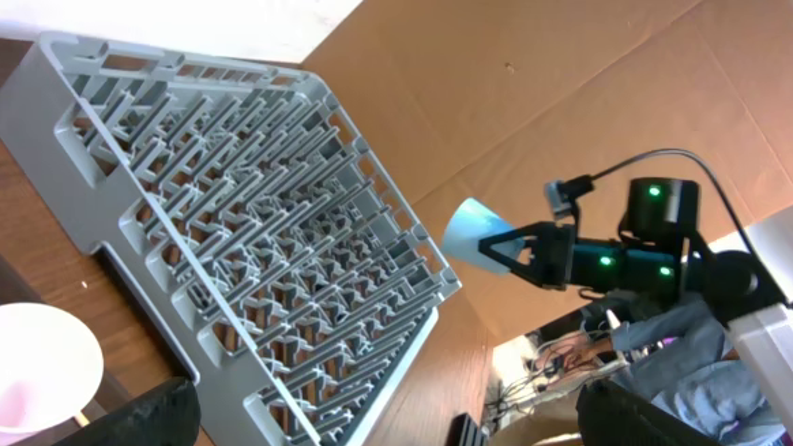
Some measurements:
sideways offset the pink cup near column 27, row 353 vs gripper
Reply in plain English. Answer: The left/right gap between the gripper fingers and the pink cup near column 27, row 353 measures 23.4 cm to the left.
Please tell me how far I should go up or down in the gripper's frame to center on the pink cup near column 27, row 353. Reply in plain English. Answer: The up/down move of the end effector in its own frame that lines it up with the pink cup near column 27, row 353 is 11.4 cm down.
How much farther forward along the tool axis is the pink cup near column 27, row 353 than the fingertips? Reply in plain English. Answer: Ignoring sideways offset, the pink cup near column 27, row 353 is ahead of the fingertips along the gripper's pointing direction by 15.1 cm.
